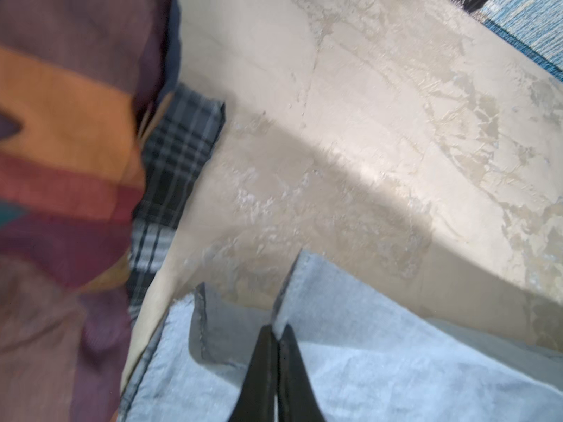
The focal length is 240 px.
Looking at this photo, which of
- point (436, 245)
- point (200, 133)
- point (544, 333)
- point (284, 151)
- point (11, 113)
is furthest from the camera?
point (544, 333)

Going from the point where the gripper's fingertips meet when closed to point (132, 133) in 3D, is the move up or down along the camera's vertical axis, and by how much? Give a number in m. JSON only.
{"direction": "up", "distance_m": 0.079}

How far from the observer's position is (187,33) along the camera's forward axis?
0.642ft

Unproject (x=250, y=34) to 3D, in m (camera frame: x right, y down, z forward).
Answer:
(-0.028, -0.150, 0.209)

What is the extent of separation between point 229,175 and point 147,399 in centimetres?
16.3

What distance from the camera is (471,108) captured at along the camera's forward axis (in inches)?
10.41

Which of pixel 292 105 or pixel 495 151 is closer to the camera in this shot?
pixel 292 105

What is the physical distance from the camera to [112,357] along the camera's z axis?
11.9cm

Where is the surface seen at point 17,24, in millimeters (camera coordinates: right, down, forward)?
(-95, -63, 81)

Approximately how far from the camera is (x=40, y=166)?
8.7cm

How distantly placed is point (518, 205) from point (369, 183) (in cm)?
18.6

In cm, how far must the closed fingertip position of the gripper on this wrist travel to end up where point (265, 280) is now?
10.0

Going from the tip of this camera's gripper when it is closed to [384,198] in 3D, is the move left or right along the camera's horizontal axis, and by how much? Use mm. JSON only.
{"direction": "right", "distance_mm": 101}

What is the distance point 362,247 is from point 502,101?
0.243 m

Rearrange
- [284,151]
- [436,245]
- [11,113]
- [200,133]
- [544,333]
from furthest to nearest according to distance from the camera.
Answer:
[544,333], [436,245], [284,151], [200,133], [11,113]

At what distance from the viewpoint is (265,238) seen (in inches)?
7.79

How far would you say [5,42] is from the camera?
0.080m

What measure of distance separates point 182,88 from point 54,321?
0.137 m

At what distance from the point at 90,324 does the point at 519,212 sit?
0.390 meters

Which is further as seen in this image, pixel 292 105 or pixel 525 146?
pixel 525 146

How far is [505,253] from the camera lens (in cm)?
25.8

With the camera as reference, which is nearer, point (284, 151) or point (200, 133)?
point (200, 133)

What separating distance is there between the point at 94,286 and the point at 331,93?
0.734 ft

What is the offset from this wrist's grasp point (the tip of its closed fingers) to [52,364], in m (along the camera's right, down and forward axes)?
(-0.097, 0.015, 0.008)

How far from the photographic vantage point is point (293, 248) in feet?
0.666

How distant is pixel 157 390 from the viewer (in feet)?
0.555

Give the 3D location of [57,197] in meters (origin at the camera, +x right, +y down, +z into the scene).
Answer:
(-0.086, -0.005, 0.088)
